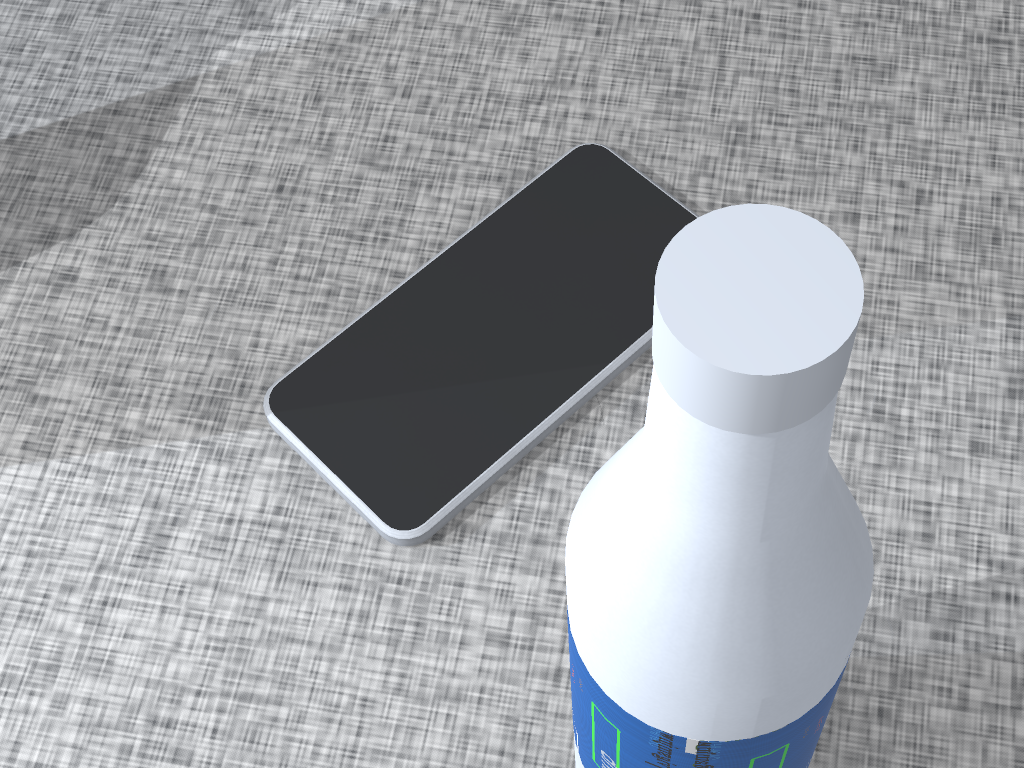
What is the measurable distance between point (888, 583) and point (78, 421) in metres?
0.25

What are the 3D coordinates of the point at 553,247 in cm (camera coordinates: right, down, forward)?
(1.3, -4.4, 50.4)

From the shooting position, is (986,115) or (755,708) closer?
(755,708)

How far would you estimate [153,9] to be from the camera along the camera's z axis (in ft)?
1.90

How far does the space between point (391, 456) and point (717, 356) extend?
25.8 cm

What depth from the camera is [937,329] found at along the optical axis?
491 mm

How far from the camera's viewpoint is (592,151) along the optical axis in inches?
20.62

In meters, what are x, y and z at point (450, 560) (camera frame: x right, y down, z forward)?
(-0.018, 0.052, 0.459)

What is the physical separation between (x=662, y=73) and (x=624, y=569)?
306 millimetres

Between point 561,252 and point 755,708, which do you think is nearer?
point 755,708

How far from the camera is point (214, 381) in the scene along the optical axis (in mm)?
494

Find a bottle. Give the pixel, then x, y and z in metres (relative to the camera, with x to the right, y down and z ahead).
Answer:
(725, 512), at (0.035, 0.021, 0.255)

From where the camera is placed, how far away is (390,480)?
0.46 metres

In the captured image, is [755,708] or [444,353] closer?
[755,708]

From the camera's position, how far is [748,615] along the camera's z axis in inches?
10.82

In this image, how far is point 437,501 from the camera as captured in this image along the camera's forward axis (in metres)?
0.46

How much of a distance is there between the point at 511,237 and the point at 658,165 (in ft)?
0.20

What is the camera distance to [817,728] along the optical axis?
0.34 metres
